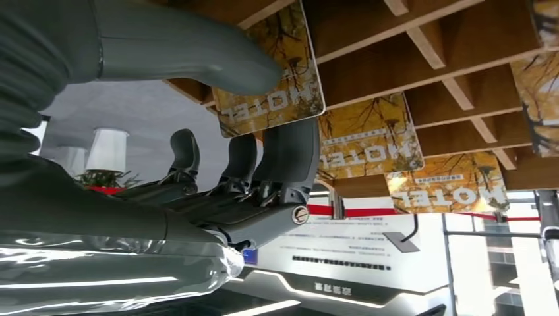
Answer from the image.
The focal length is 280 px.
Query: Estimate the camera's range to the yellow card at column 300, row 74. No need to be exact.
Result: 11 centimeters
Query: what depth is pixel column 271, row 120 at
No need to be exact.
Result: 11 centimeters
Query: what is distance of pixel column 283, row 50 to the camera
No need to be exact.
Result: 11 centimeters
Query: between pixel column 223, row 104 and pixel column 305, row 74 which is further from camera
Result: pixel column 223, row 104
